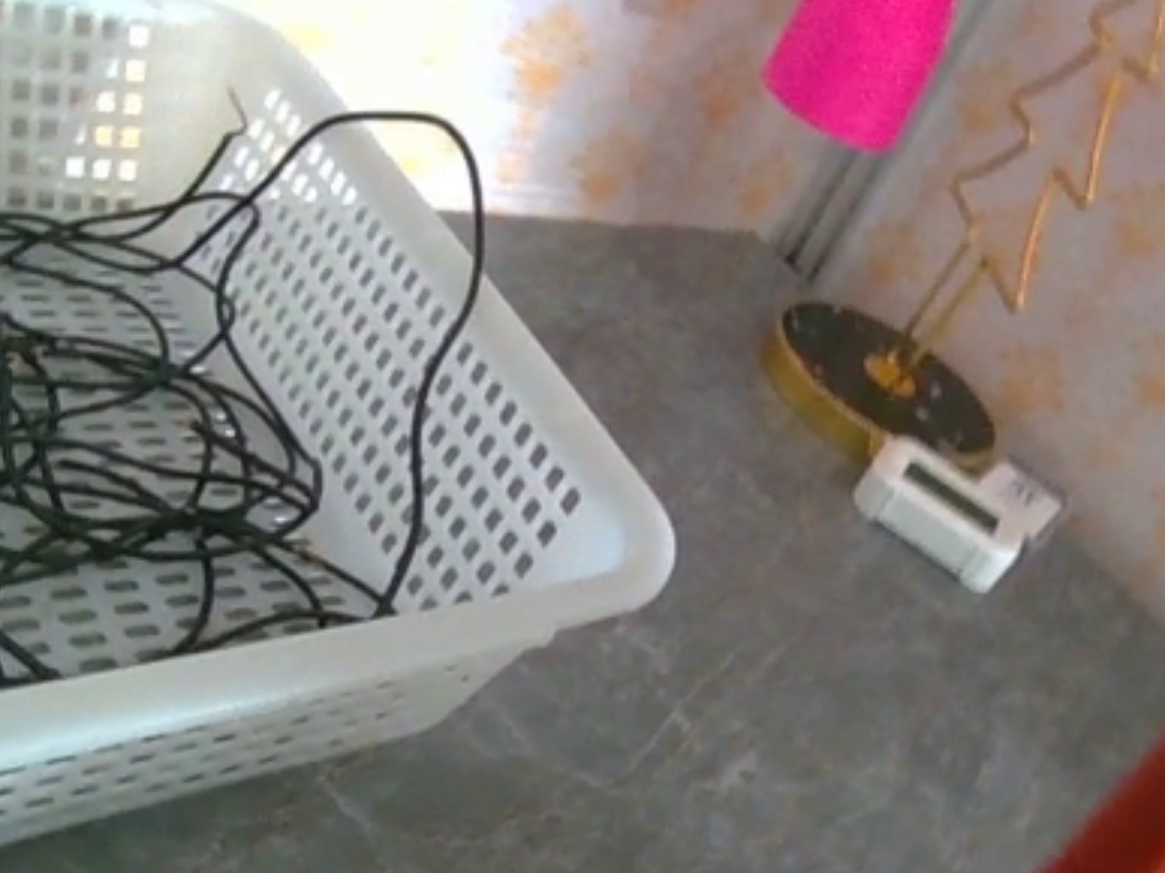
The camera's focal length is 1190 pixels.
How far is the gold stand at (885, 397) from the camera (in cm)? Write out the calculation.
Actual span ≈ 14.5 cm
Endpoints: (777, 325), (982, 462)
Apparent span = √((982 - 777)² + (462 - 325)²) = 247 px
Distance from the camera = focal length · actual span / apparent span = 1190 · 14.5 / 247 = 69.9 cm
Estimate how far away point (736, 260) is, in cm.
80.2
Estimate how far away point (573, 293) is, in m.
0.67
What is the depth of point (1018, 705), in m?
0.56
